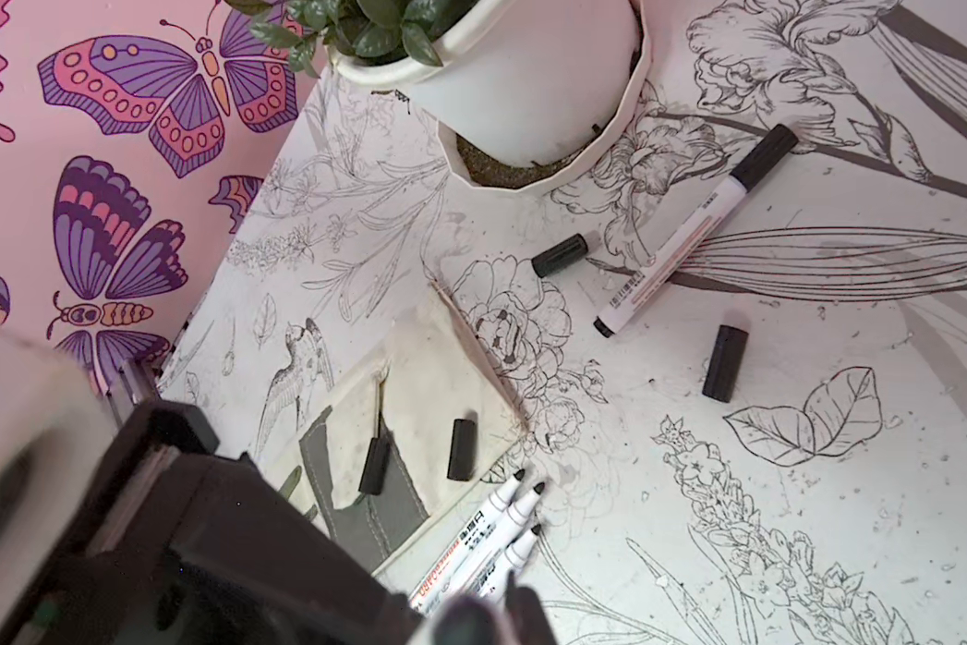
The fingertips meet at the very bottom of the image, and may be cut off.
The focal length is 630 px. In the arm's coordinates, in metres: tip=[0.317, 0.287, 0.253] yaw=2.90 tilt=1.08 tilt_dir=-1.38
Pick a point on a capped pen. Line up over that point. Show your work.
Capped pen: pixel (691, 232)
Going straight down, the gripper lands at: (799, 610)
Gap right in the picture ≈ -0.012 m
Gap up in the picture ≈ 0.169 m
Picture right, in the arm's axes = (cos(yaw), sin(yaw)) = (cos(2.90), sin(2.90)) = (-0.971, 0.239)
Picture up, in the arm's axes = (-sin(yaw), cos(yaw)) = (-0.239, -0.971)
Move = gap right × picture right + gap up × picture up = -0.012 × (-0.971, 0.239) + 0.169 × (-0.239, -0.971) = (-0.029, -0.167) m
Target = tip + move = (0.317, 0.287) + (-0.029, -0.167) = (0.288, 0.120) m
Distance to move = √((-0.029)² + (-0.167)²) = 0.169 m
Lined up already (within 0.02 m)? 0.169 ≥ 0.02, so no
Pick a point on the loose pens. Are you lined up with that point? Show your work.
Loose pens: pixel (474, 534)
Going straight down, the gripper lands at: (799, 610)
Gap right in the picture ≈ -0.162 m
Gap up in the picture ≈ 0.037 m
Picture right, in the arm's axes = (cos(yaw), sin(yaw)) = (cos(2.90), sin(2.90)) = (-0.971, 0.239)
Picture up, in the arm's axes = (-sin(yaw), cos(yaw)) = (-0.239, -0.971)
Move = gap right × picture right + gap up × picture up = -0.162 × (-0.971, 0.239) + 0.037 × (-0.239, -0.971) = (0.148, -0.075) m
Target = tip + move = (0.317, 0.287) + (0.148, -0.075) = (0.465, 0.212) m
Distance to move = √(0.148² + (-0.075)²) = 0.166 m
Lined up (within 0.02 m)? 0.166 ≥ 0.02, so no
